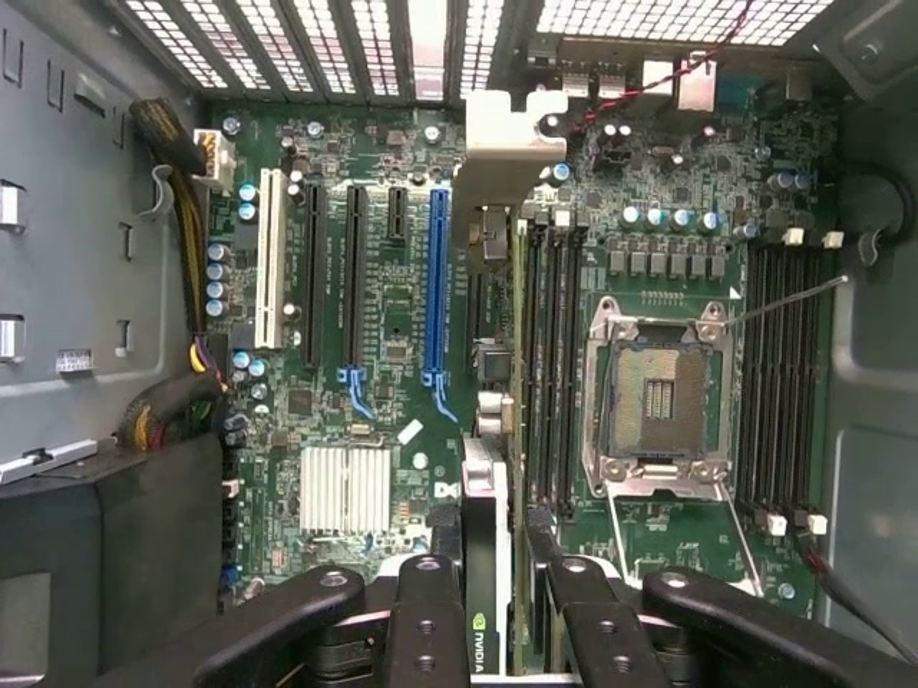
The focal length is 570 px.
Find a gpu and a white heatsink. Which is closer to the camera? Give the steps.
Gpu: at (488, 475), depth ≈ 14.3 cm
White heatsink: at (346, 489), depth ≈ 28.3 cm
Compare the depths: 14.3 < 28.3
Closer: gpu
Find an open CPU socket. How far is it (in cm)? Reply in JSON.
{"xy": [653, 379], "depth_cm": 28.9}
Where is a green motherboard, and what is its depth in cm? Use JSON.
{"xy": [389, 416], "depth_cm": 28.6}
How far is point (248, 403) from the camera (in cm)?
28.4
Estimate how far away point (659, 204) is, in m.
0.289
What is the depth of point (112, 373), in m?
0.218
